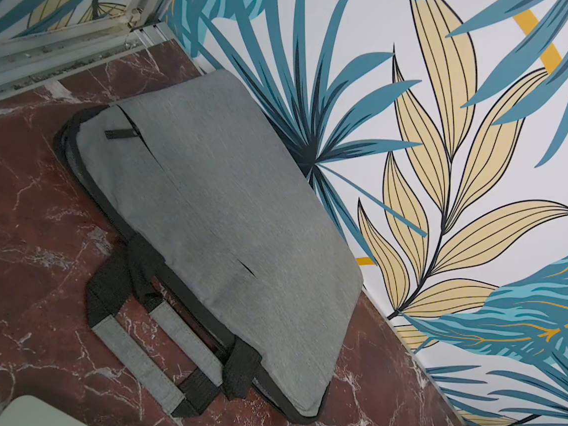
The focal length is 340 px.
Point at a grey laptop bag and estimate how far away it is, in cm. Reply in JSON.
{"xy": [179, 159], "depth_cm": 38.4}
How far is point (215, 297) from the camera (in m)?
0.359
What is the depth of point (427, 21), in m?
0.409
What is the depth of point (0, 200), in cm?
27.8
